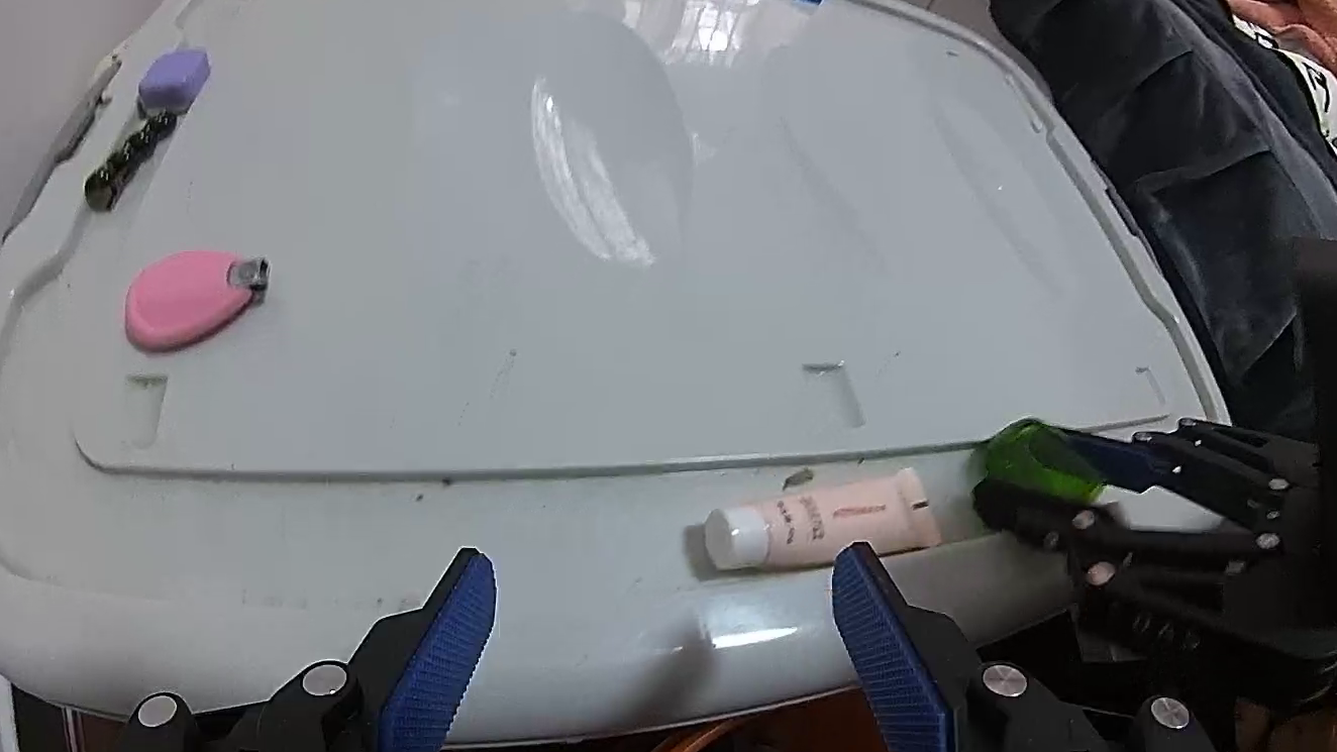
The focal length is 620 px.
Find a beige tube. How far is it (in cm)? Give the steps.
Position in the image: (805, 526)
Opposite edges: (813, 488), (827, 562)
Apparent size = √((827 − 813)² + (562 − 488)²) = 75 px
Physical size ≈ 2.2 cm
Depth = focal length × physical size / apparent size = 620 × 2.2 / 75 = 18.2 cm
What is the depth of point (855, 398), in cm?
21.0
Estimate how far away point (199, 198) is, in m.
0.176
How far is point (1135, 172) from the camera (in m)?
0.364
